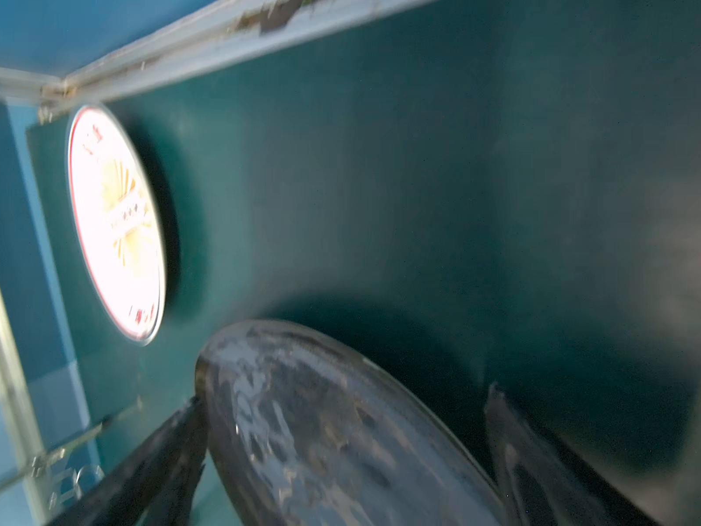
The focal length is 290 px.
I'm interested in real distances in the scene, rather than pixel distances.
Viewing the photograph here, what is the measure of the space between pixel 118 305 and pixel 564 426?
0.34 meters

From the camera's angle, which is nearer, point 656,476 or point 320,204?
point 656,476

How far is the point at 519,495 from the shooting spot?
0.09 meters

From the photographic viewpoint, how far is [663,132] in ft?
0.23

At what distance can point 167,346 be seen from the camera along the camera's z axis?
25.9 cm

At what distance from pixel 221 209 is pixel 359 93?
104 mm

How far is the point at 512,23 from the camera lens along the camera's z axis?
0.08 m

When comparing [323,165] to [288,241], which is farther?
[288,241]

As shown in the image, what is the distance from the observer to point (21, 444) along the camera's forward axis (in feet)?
1.48

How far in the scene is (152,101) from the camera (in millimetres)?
186

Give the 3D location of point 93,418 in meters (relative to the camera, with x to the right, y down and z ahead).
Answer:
(-0.443, 0.248, 0.498)

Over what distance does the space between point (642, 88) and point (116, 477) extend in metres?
0.14

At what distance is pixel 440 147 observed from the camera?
0.10 meters

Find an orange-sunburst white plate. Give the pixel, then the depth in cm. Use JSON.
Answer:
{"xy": [117, 222], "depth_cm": 24.6}

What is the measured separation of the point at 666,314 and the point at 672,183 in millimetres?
30

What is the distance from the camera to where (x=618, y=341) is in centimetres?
8.3

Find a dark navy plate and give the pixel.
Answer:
(327, 432)

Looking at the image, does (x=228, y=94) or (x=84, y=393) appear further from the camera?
(x=84, y=393)

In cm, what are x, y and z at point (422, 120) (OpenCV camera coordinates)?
(2.4, -4.4, 9.7)
